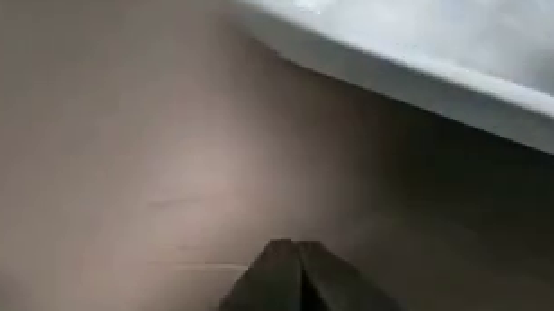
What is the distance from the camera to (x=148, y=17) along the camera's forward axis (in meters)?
0.17

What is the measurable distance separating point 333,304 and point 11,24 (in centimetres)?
14.0

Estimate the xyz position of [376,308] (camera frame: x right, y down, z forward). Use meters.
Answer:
(0.013, 0.020, 0.076)

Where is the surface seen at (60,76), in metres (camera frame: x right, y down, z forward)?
(-0.064, -0.023, 0.167)

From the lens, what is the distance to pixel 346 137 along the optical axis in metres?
0.16

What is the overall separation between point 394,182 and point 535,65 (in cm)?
4.6

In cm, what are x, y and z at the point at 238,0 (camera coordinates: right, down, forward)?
(-1.1, -4.3, 16.4)

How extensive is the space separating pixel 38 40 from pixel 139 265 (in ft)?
0.24

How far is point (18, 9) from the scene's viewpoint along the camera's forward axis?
6.69 inches

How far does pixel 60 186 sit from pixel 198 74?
5.1 cm

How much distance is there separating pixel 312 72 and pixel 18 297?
0.345 ft

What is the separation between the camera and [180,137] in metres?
0.16

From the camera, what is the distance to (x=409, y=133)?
0.16m

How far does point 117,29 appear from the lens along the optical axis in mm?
167

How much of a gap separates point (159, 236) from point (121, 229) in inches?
0.44

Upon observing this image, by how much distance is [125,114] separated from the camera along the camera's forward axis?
16.5 centimetres

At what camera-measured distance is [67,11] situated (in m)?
0.17

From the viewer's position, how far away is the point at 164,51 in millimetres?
166
